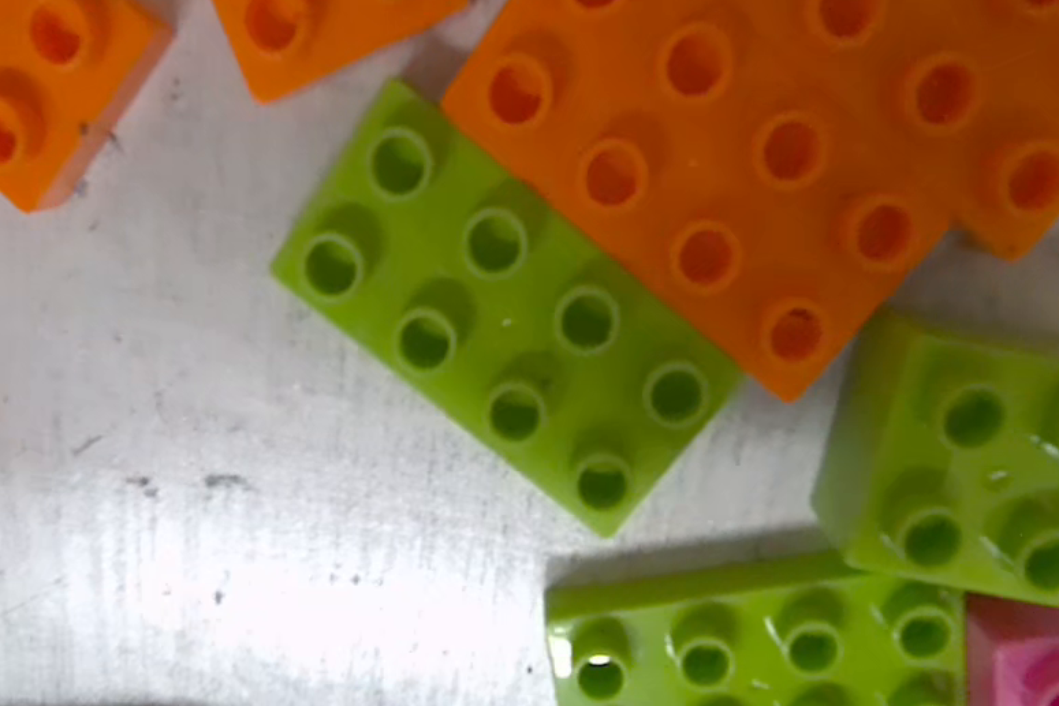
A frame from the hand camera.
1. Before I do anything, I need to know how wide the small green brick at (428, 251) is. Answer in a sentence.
Width-wise, the small green brick at (428, 251) comes in at 3.0 cm.
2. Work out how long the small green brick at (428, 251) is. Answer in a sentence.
A ruler laid along the small green brick at (428, 251) would read about 6.2 cm.
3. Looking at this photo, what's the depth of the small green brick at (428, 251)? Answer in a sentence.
In camera coordinates, the small green brick at (428, 251) has a depth of 13.0 cm.
